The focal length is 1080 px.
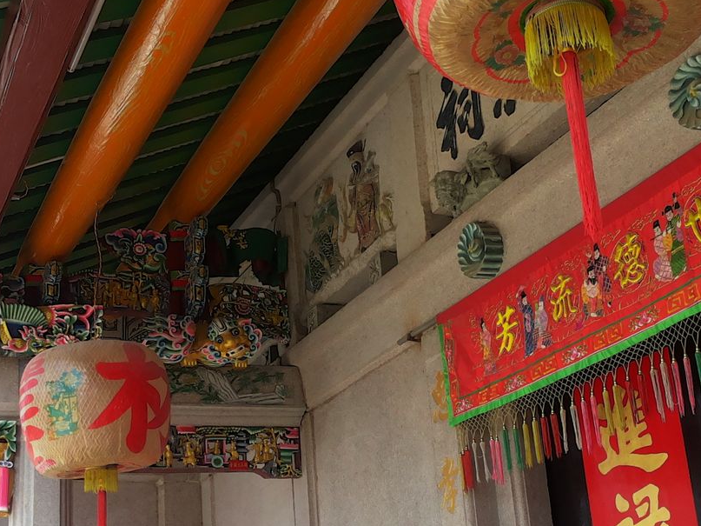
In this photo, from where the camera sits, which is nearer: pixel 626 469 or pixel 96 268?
pixel 626 469

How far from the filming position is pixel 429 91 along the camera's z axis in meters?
5.45

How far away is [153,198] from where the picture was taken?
268 inches

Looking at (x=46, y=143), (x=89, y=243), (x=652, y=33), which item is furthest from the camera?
(x=89, y=243)

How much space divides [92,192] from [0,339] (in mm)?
1125

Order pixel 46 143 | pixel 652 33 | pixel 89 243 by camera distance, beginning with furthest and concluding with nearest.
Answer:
pixel 89 243 > pixel 46 143 > pixel 652 33

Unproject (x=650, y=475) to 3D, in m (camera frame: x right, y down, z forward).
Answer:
(1.19, 0.84, 4.25)

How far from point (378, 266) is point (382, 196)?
0.37 m

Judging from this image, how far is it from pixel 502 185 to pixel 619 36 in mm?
2468

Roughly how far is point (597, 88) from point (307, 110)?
4222 millimetres

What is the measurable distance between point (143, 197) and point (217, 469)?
1735mm

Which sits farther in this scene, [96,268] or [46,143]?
[96,268]

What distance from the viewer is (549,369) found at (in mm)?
4100

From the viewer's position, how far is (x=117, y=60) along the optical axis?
15.5 ft

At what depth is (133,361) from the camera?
4957 millimetres

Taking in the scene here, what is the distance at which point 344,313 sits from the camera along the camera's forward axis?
6.05 m

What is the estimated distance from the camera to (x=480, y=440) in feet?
15.4

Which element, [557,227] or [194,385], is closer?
[557,227]

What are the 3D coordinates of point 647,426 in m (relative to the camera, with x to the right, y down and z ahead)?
(1.19, 0.65, 4.29)

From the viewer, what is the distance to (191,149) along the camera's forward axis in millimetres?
6254

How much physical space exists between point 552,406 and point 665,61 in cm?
232

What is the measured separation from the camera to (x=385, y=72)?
5823 mm

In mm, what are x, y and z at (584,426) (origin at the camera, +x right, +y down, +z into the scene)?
(896, 626, 4114)
